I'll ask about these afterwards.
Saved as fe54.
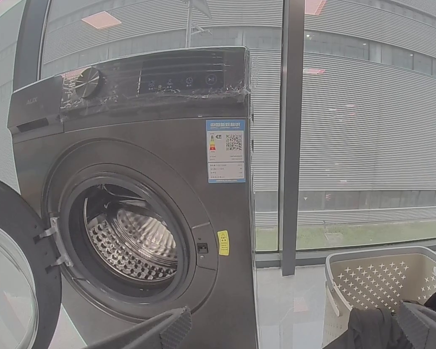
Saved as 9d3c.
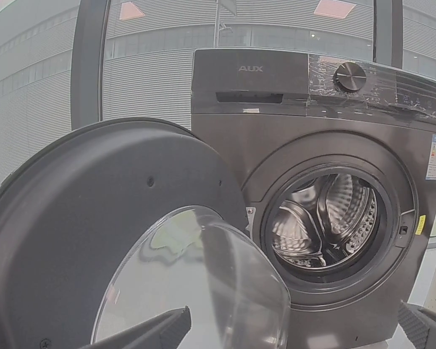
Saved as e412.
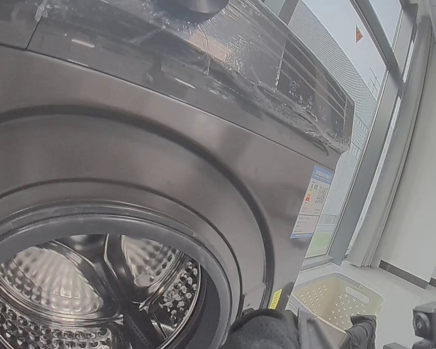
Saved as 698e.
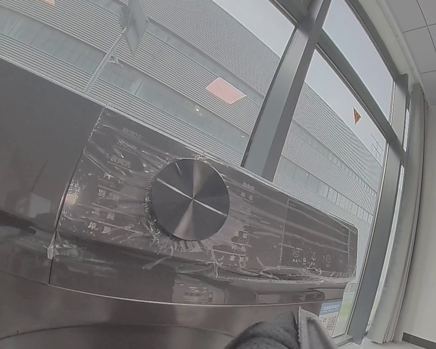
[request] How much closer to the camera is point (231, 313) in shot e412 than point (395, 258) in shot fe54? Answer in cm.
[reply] 22.1
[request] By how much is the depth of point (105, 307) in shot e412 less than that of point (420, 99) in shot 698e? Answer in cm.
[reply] 128.0
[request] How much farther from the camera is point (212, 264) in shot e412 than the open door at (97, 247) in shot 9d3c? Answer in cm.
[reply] 9.9
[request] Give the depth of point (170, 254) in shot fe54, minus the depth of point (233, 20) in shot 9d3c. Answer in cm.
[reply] -29.0
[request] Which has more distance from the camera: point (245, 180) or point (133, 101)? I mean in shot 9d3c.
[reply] point (133, 101)
